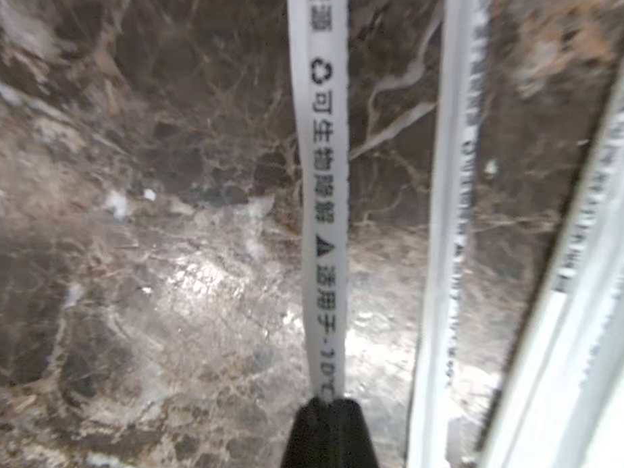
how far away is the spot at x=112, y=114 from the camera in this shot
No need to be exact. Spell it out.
Thirteen centimetres
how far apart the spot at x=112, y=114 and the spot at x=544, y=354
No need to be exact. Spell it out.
Fifteen centimetres
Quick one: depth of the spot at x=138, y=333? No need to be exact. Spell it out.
Fifteen centimetres
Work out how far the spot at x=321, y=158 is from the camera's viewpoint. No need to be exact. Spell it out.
Fourteen centimetres
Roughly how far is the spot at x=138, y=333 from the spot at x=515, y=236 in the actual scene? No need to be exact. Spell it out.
Twelve centimetres
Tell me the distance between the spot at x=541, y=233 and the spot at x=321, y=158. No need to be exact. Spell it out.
Seven centimetres
